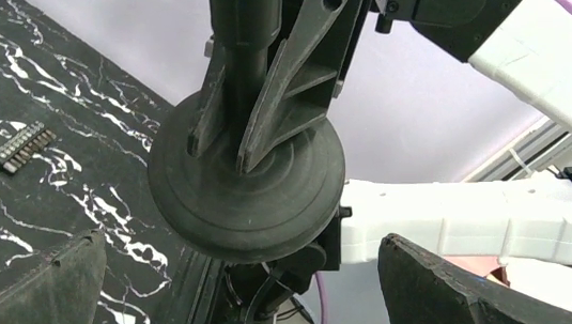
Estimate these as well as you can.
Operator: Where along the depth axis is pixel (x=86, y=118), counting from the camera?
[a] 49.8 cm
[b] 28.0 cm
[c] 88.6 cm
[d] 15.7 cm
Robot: a
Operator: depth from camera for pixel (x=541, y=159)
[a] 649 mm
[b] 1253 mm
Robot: a
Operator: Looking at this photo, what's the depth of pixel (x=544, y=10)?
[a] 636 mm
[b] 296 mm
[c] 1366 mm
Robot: b
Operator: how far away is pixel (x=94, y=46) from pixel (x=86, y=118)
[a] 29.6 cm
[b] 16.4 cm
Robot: b
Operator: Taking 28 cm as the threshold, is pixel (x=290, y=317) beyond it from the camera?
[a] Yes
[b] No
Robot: a
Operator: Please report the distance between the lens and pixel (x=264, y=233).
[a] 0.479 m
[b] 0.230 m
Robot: b
